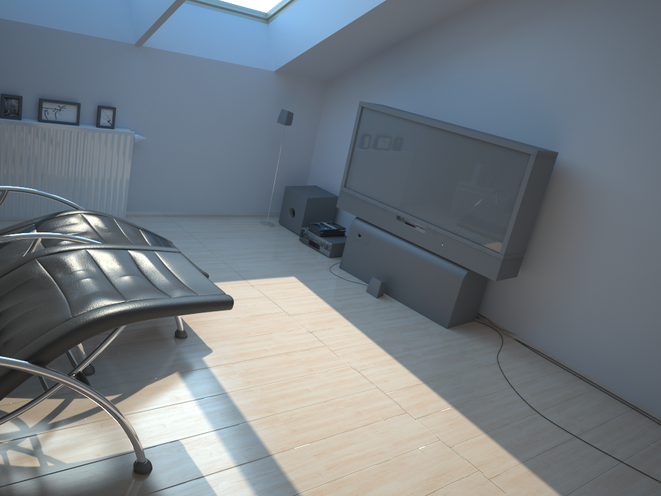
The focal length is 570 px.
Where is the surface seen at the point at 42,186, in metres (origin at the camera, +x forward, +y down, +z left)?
(4.61, -0.49, 2.32)

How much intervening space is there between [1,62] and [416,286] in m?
3.55

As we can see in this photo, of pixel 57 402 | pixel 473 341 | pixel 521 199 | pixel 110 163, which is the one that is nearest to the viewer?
pixel 57 402

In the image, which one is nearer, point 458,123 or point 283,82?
point 458,123

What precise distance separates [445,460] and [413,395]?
1.81 ft

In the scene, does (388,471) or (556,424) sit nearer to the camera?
(388,471)

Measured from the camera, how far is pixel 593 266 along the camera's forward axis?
3.94 metres

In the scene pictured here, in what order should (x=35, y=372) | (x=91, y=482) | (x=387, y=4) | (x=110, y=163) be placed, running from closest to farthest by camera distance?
(x=35, y=372), (x=91, y=482), (x=387, y=4), (x=110, y=163)

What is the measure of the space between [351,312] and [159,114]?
8.25ft

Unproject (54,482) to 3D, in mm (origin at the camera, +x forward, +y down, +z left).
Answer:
(2172, 890, 1047)

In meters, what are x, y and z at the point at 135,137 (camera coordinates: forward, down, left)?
(4.94, -0.95, 1.69)

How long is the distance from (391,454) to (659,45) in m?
2.98

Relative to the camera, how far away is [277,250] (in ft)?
17.2

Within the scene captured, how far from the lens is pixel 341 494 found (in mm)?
2436

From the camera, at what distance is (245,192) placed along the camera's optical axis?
5.95 metres

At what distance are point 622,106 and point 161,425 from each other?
3.40 m

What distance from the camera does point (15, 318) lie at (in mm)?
2129

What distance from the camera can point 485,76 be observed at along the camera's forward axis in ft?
15.0

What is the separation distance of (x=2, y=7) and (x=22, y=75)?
18.9 inches

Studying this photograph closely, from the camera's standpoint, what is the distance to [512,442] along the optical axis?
309 centimetres

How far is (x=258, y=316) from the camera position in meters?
3.88

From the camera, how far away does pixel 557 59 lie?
409 centimetres

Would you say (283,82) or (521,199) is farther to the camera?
(283,82)
